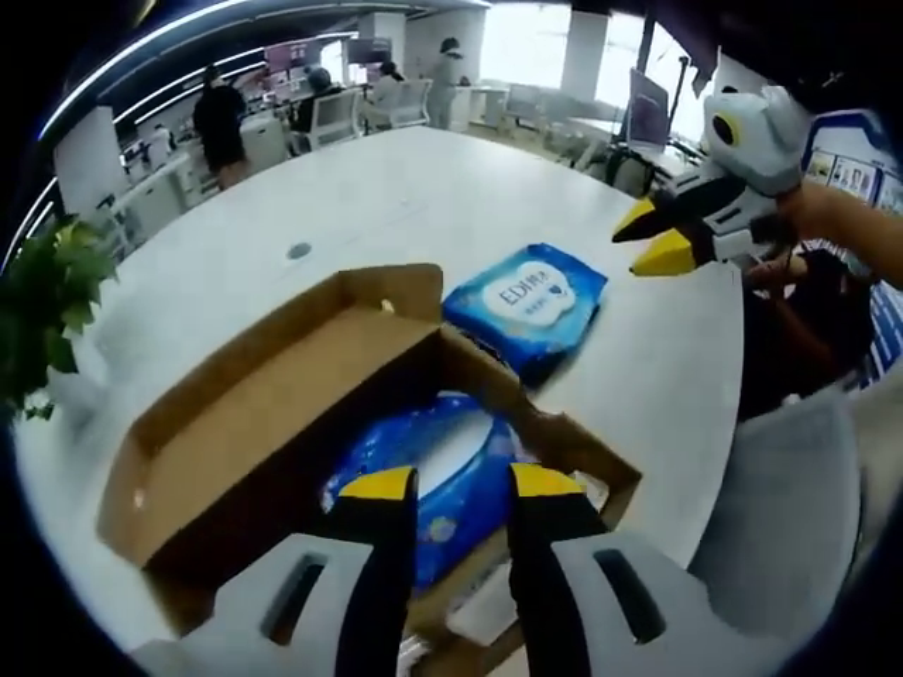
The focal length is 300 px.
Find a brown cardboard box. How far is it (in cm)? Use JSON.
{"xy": [277, 374], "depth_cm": 21.7}
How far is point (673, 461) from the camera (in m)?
0.215
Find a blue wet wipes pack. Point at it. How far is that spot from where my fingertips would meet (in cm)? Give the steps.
Where the fingertips would meet: pixel (457, 450), depth ≈ 12.4 cm
Blue wet wipes pack: pixel (528, 309), depth ≈ 27.3 cm
Ahead = object depth - fingertip depth = 27.3 - 12.4 = 14.9 cm
Right of the fingertips ≈ 6.4 cm
Down from the fingertips ≈ -7.5 cm
Distance = √(ahead² + right² + down²) = √(14.9² + 6.4² + (-7.5)²) = 17.9 cm
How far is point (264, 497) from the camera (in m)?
0.128
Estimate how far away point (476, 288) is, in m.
0.284
